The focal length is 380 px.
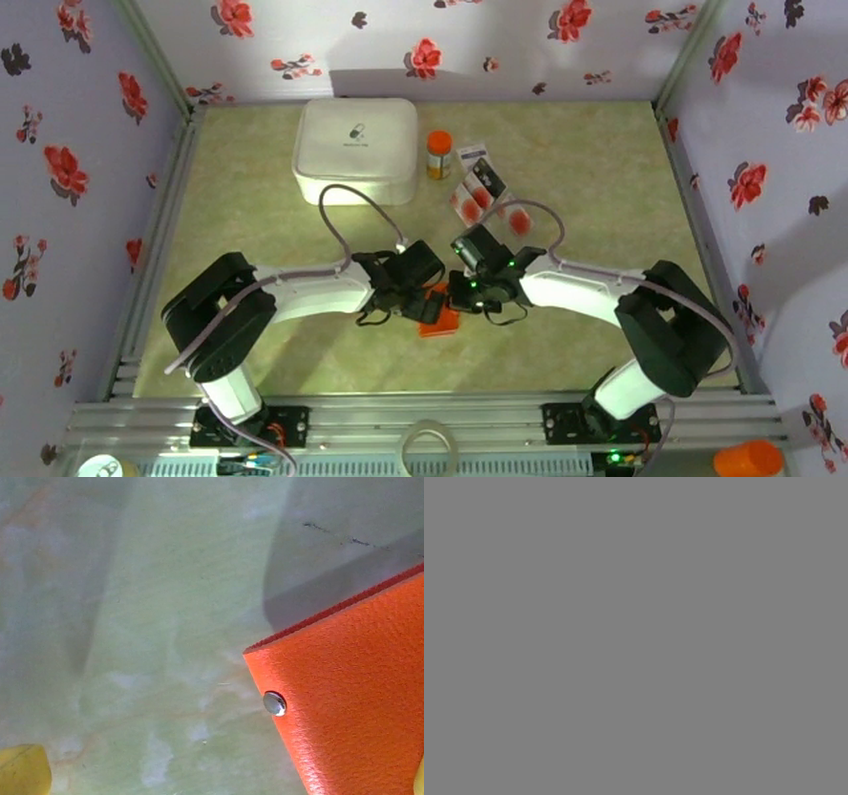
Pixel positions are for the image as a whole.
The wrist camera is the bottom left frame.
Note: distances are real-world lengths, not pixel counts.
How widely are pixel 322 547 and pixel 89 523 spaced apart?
6.1 centimetres

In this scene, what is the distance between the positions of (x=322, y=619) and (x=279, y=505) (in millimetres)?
33

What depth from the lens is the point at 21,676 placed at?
0.103m

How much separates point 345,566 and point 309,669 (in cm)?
3.0

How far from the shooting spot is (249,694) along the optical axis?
3.98 inches

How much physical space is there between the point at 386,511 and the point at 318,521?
18 mm

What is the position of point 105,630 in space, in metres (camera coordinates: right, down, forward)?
(-0.028, -0.002, 0.101)

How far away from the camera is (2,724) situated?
104 millimetres

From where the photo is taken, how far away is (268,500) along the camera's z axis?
0.314 feet

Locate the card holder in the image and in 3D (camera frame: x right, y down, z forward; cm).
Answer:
[383,702], at (4.0, 1.6, 8.7)

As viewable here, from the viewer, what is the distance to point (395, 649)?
85 mm

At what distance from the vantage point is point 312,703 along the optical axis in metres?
0.088

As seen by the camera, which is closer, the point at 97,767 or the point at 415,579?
the point at 415,579

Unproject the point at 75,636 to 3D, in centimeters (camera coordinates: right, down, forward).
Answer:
(-3.6, 0.0, 10.1)

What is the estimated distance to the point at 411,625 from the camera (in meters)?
0.085

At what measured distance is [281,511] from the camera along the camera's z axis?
9.6 cm
